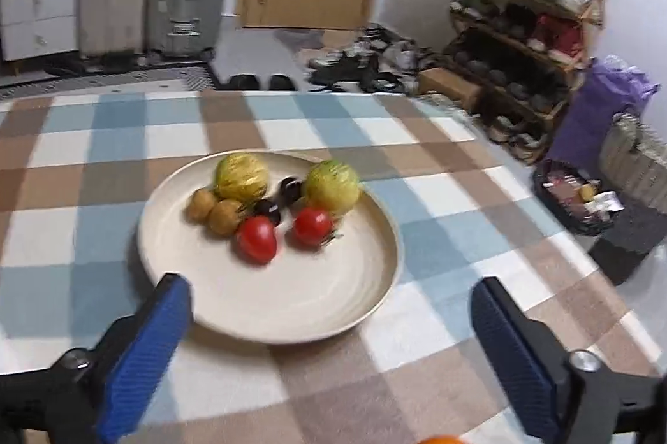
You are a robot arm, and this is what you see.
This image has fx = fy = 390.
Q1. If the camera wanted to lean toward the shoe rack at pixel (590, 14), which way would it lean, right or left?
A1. right

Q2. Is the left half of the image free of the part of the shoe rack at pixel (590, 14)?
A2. yes

